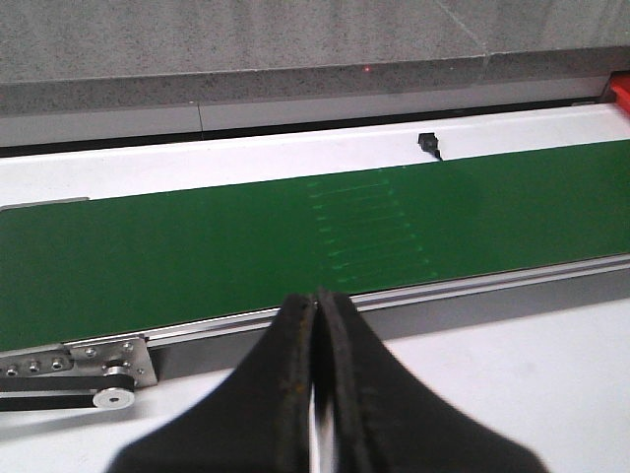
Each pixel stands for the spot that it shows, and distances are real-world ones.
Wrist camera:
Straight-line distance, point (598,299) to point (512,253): 12.3 centimetres.
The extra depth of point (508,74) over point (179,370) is 25.6 centimetres.
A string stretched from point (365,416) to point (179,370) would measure 36.4 centimetres.
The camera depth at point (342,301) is 11.3 centimetres.
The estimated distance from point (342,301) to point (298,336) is 2.1 centimetres.
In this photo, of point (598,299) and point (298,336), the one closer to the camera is point (298,336).
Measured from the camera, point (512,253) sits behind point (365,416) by 33.9 centimetres.
